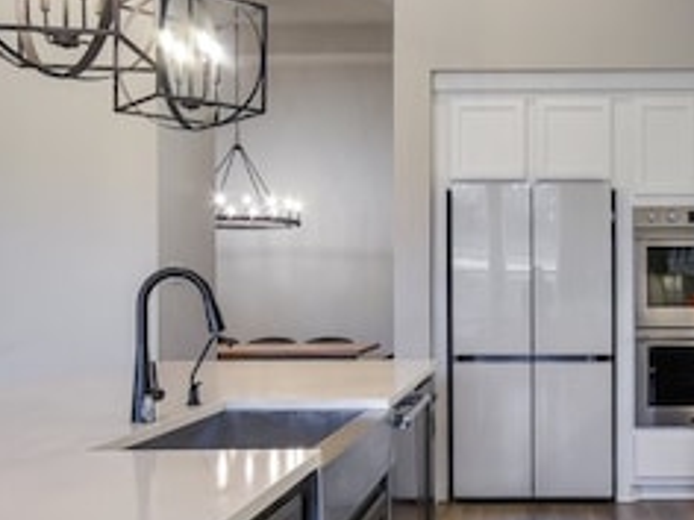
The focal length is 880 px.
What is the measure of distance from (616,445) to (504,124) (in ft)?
6.29

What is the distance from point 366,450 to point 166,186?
135 inches

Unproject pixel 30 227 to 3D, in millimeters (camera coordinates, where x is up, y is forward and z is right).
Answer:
(167, 5387, -1714)

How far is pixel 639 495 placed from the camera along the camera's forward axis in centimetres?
465

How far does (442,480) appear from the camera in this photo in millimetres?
4817

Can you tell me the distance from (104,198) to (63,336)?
81 centimetres

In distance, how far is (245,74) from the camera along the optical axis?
891 centimetres

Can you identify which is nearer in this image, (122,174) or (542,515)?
(542,515)

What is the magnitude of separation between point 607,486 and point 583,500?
160 mm

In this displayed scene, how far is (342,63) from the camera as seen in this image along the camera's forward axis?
8.95m

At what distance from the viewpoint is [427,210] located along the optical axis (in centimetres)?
498

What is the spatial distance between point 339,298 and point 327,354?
2797mm

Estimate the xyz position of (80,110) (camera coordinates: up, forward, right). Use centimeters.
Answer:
(82, 533, -142)

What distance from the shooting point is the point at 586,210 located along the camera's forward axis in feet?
15.4

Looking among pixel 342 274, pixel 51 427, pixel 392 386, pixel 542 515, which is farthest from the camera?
pixel 342 274

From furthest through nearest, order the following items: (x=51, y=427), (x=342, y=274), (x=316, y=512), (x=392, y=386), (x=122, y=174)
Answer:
(x=342, y=274)
(x=122, y=174)
(x=392, y=386)
(x=51, y=427)
(x=316, y=512)

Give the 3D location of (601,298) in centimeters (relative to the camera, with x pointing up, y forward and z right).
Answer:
(-21, 467, 140)

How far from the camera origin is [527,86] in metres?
4.98

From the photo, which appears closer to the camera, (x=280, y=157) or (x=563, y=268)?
(x=563, y=268)

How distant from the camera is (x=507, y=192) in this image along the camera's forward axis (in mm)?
4777

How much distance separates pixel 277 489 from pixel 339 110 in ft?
25.5

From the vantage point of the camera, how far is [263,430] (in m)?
2.56

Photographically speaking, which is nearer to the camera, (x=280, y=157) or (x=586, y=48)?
(x=586, y=48)
